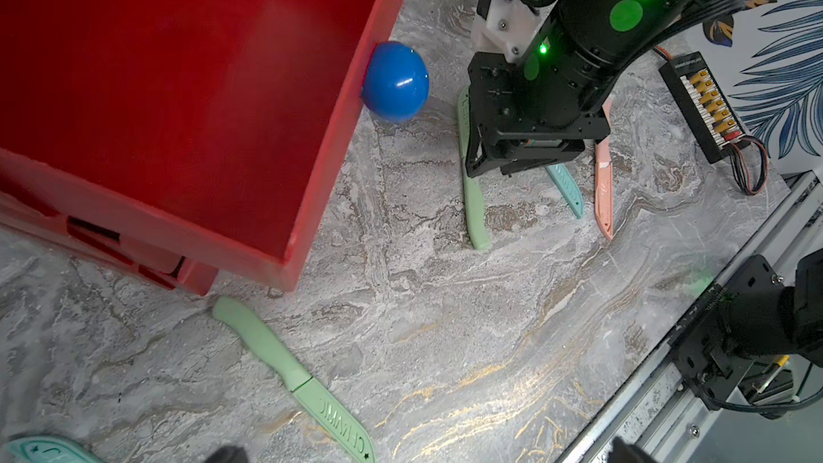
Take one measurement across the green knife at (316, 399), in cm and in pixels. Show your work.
Real span ≈ 16.3 cm
Opposite edges: (218, 299), (374, 457)
Span in pixels = √((374 - 218)² + (457 - 299)²) = 222 px
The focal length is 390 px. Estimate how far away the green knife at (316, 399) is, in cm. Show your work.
Distance = focal length · real span / span in pixels = 390 · 16.3 / 222 = 28.6 cm
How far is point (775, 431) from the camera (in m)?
0.421
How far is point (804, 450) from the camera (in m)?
0.428
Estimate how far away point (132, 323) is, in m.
0.273
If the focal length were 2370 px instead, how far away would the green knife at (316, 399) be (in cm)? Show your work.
Distance = focal length · real span / span in pixels = 2370 · 16.3 / 222 = 174.0 cm
